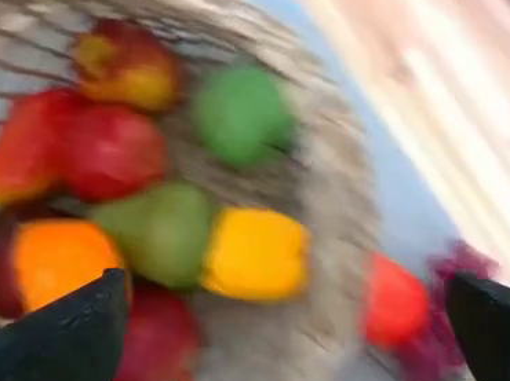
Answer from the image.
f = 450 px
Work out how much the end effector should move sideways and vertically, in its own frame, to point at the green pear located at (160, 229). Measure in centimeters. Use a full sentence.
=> To line the gripper up with the green pear located at (160, 229) in its own frame, it should move 7.4 cm to the left and 6.4 cm down.
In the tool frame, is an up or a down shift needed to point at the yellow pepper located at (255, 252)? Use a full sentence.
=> To aim directly at the yellow pepper located at (255, 252), the end effector must shift, in its own frame, down.
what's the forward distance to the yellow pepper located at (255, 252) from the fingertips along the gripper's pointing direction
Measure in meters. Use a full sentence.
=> Ignoring sideways offset, the yellow pepper located at (255, 252) is ahead of the fingertips along the gripper's pointing direction by 0.191 m.
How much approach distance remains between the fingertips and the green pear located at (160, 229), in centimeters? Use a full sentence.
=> The gripper's remaining advance to be level with the green pear located at (160, 229) is 18.8 cm.
